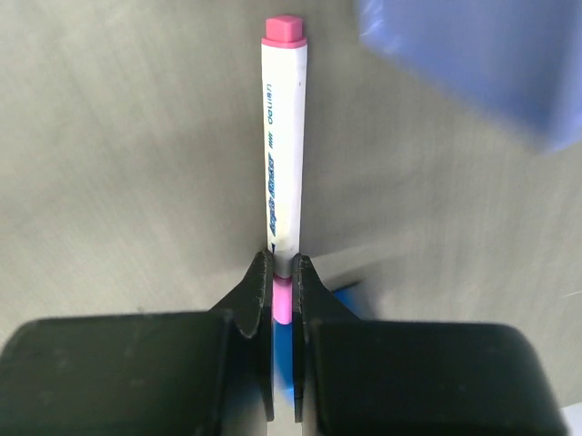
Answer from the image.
camera-to-point [438, 161] distance (metres) = 0.142
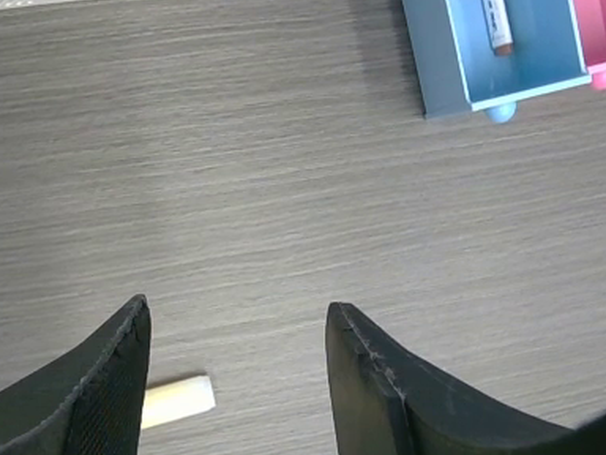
camera-to-point [603, 54] distance (metres) = 0.452
